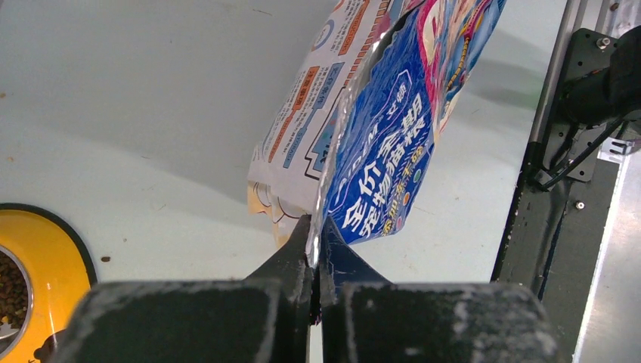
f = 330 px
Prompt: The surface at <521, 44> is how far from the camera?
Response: 43.9 centimetres.

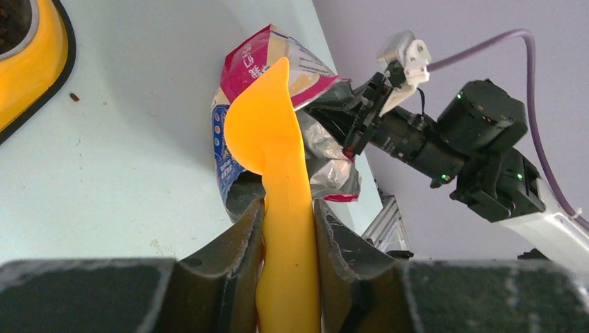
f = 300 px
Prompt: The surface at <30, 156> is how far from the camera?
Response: 30.6 centimetres.

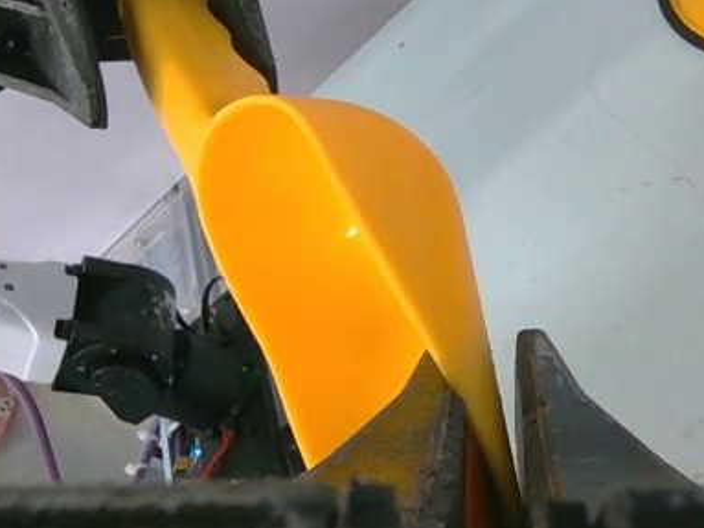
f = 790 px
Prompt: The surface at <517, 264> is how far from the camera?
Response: 50.2 centimetres.

